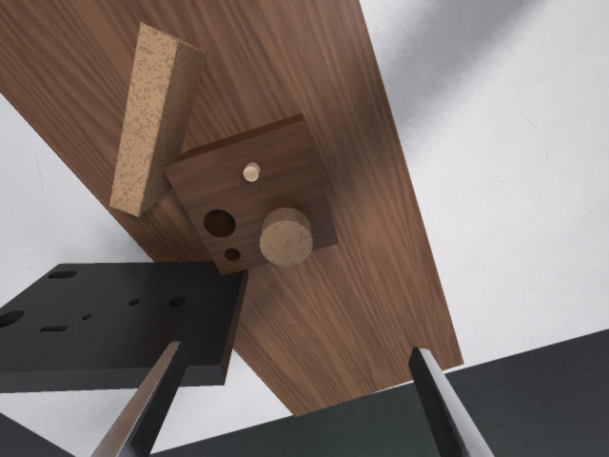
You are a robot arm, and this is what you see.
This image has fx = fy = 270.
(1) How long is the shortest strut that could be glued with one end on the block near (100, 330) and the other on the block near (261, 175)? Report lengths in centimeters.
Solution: 2.3 cm
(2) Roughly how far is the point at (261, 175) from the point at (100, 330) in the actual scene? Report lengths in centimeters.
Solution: 16.2 cm
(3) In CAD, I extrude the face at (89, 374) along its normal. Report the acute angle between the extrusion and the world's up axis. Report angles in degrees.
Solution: 1 deg
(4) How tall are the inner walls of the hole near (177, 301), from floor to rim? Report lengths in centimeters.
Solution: 0.9 cm
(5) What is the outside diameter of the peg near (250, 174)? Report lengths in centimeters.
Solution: 0.9 cm
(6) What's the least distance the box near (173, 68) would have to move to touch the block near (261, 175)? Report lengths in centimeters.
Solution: 0.6 cm
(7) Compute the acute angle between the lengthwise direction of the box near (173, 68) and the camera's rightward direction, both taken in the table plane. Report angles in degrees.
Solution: 64 deg
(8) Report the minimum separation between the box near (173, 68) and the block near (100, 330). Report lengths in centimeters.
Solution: 7.6 cm
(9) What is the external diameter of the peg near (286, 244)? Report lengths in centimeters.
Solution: 3.5 cm
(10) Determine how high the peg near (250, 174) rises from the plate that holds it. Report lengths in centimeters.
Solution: 1.1 cm
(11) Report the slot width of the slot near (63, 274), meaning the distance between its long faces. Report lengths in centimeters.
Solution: 1.1 cm
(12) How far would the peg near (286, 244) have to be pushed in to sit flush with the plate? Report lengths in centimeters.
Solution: 2.1 cm
